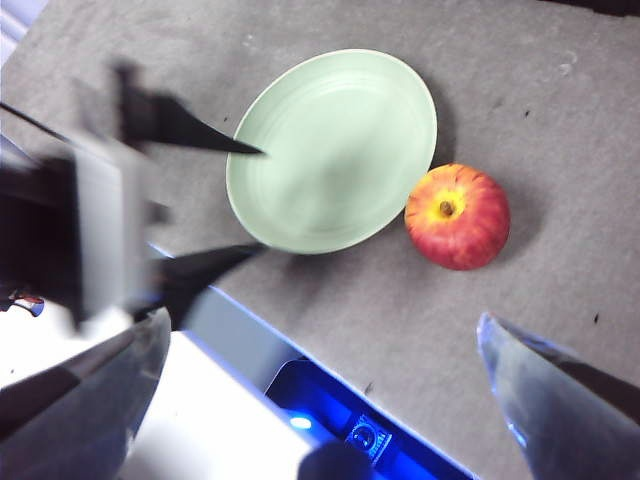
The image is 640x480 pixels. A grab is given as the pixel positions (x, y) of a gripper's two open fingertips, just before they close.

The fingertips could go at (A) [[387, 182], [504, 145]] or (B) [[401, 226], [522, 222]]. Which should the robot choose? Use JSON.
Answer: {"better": "B", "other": "slips"}

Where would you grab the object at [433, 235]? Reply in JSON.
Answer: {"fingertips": [[398, 243], [524, 202]]}

